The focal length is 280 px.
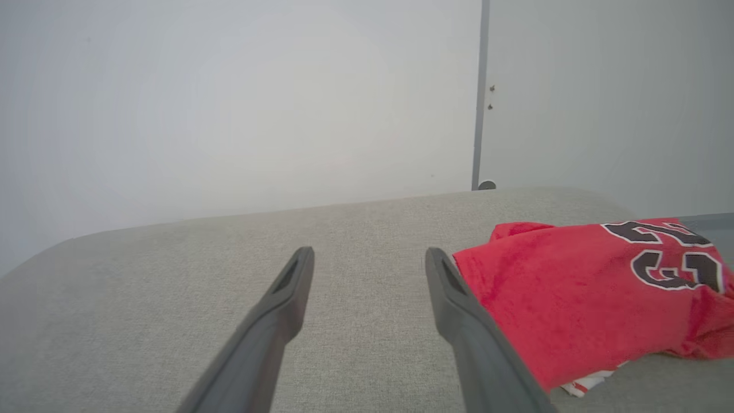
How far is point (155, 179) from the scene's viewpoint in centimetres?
70.5

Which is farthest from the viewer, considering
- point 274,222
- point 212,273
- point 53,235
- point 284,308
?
point 53,235

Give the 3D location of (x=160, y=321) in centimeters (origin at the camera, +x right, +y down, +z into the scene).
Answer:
(-22.5, 12.8, 30.4)

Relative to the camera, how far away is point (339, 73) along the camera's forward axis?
57.0 centimetres

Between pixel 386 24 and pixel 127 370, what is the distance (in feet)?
2.034

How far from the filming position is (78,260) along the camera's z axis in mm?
469

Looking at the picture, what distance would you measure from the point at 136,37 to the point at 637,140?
107.7cm

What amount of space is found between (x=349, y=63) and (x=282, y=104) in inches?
6.53

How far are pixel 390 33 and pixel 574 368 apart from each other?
562mm

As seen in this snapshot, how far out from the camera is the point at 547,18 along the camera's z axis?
0.509 m

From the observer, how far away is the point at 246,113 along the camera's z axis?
0.616 m

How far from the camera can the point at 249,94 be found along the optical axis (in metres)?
0.596

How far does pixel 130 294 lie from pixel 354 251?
0.291m

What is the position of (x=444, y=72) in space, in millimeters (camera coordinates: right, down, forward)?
(156, -261, 561)

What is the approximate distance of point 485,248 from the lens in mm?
279

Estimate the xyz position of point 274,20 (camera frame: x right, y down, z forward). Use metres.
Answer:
(-0.172, -0.346, 0.527)

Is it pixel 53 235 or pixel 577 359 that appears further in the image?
pixel 53 235

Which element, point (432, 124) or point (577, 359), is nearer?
point (577, 359)

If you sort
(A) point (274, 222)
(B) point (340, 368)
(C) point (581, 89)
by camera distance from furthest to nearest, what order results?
(C) point (581, 89)
(A) point (274, 222)
(B) point (340, 368)

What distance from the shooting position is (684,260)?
0.768ft

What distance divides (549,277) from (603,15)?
0.565m

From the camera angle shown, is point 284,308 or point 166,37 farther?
point 166,37

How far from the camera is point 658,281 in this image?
221mm
